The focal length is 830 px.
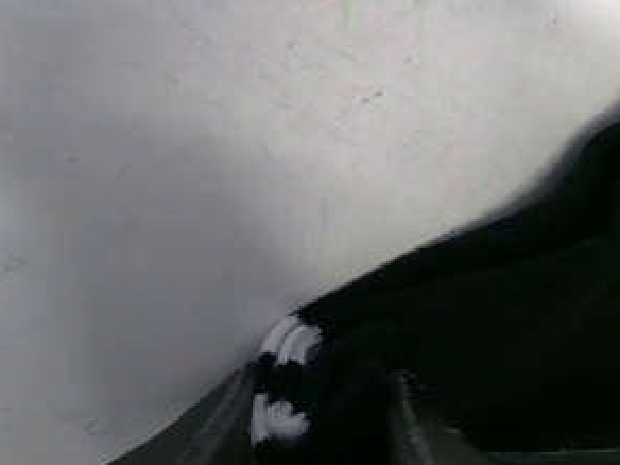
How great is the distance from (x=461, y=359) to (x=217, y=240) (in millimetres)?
61

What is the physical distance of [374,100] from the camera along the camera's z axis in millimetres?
139

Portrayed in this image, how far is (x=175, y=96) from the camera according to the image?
0.122 m

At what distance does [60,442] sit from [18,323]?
2.5 cm

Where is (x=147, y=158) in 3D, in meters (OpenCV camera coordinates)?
(-0.024, -0.011, 0.124)

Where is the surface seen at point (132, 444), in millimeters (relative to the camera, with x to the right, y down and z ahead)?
(-31, 37, 144)

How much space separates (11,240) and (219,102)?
0.036 metres

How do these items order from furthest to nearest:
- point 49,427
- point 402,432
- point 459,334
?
point 459,334
point 49,427
point 402,432

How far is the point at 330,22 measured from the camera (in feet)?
0.423

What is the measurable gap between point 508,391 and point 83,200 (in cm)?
10.3

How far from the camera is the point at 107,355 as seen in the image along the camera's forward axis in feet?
0.442

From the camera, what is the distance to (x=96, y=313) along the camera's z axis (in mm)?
131

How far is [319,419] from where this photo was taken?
14.8cm

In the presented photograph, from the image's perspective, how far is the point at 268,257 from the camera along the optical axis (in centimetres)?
14.2

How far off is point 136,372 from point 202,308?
1.5 cm

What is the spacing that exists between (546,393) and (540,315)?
2.7 centimetres

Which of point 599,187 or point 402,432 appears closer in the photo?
point 402,432

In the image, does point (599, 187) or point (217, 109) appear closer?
point (217, 109)

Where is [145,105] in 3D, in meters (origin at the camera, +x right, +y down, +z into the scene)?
(-0.023, -0.018, 0.121)

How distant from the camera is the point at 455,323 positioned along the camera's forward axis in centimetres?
16.2

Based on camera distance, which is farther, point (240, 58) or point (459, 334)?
point (459, 334)

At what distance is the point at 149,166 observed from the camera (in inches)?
4.91

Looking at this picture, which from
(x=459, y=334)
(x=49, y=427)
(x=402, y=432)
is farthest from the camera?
(x=459, y=334)
